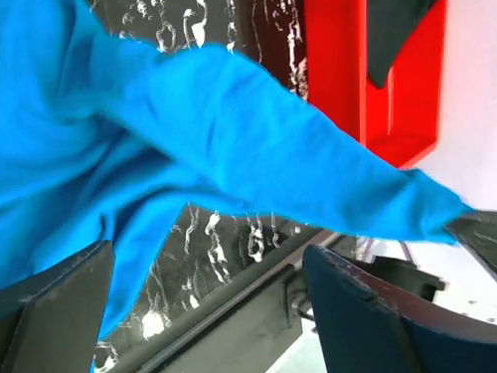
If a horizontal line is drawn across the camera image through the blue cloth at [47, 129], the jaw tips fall below it.
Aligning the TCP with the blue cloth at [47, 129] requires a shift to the left.
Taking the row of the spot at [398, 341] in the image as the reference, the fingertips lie above it.
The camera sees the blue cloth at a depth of 252 mm.
